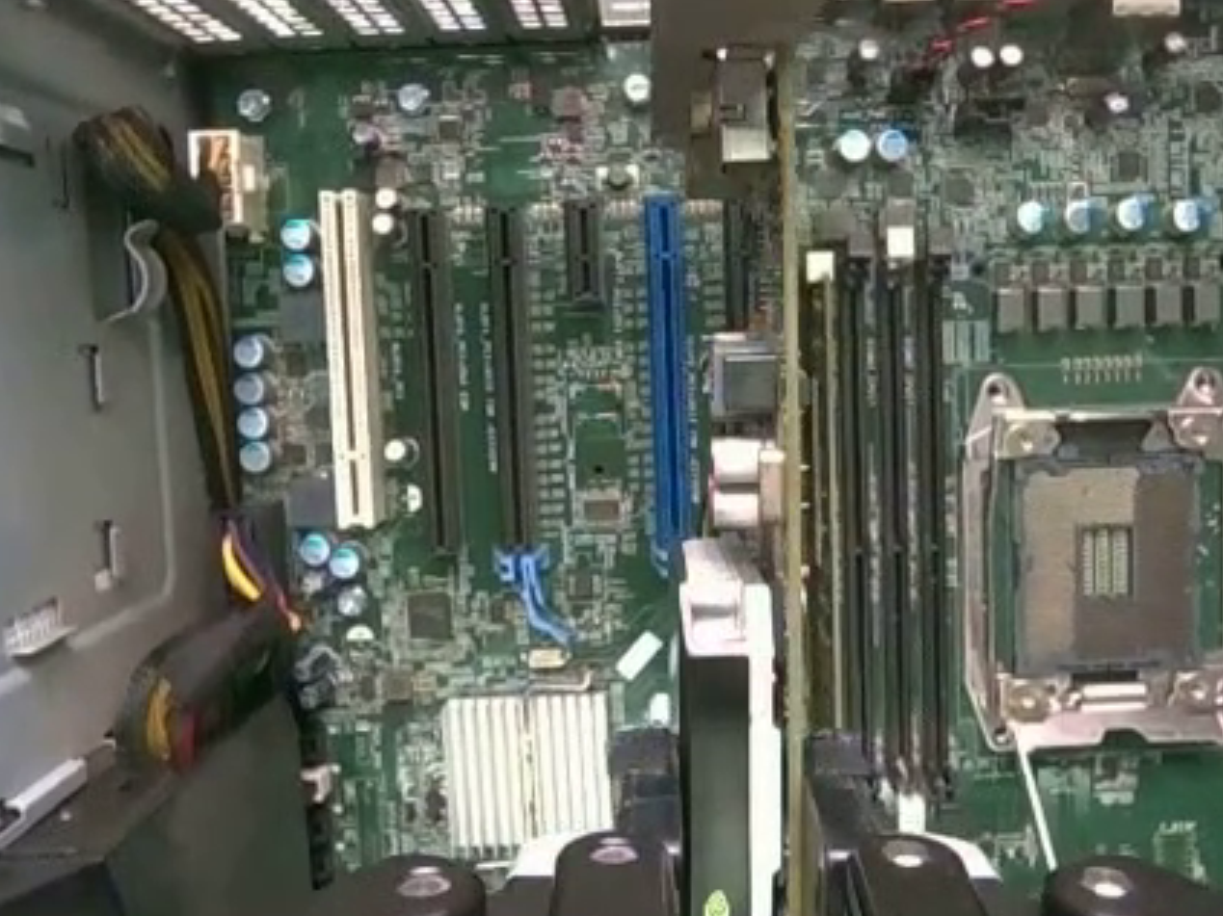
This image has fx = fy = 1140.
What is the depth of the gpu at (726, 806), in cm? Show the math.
Physical size ≈ 1.1 cm
Edges: (686, 806), (782, 806)
Size in the image = 782 - 686 = 96 px
Distance from the camera = focal length * physical size / size in the image = 1140 * 1.1 / 96 = 13.1 cm
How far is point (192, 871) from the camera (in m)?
0.226
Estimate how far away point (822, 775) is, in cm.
13.6
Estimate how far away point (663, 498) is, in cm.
30.1
